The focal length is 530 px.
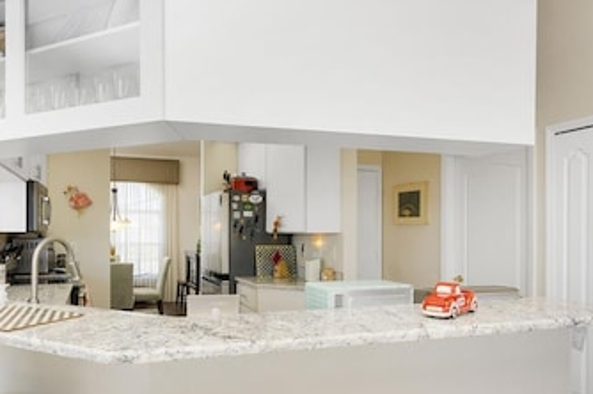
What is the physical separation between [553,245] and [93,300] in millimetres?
4516

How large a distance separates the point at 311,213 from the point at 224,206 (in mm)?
1071

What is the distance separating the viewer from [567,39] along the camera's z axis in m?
3.73

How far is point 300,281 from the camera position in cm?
475

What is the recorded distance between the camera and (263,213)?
5.05 meters

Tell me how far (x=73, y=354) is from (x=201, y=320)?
474 mm

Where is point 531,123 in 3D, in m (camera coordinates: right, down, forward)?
(0.89, -0.27, 2.19)

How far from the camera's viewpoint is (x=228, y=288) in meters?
5.14

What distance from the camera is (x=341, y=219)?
4.53m

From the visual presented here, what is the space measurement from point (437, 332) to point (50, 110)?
144 cm

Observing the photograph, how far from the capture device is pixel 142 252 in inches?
368

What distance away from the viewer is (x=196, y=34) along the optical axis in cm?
162

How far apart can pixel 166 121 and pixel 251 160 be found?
13.1ft

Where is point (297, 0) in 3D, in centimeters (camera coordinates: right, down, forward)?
(-1, -63, 179)

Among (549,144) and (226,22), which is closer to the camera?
(226,22)

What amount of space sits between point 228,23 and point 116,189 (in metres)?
8.25

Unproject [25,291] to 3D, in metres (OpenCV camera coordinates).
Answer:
(-1.63, 0.57, 2.97)

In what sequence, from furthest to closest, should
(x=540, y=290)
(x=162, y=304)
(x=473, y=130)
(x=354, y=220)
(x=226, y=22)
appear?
(x=162, y=304), (x=354, y=220), (x=540, y=290), (x=473, y=130), (x=226, y=22)

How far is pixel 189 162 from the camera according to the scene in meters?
9.43

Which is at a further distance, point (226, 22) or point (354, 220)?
point (354, 220)

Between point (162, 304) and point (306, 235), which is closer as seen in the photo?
point (306, 235)

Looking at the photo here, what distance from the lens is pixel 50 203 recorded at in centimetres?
547

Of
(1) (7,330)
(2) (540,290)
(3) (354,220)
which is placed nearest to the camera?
(1) (7,330)
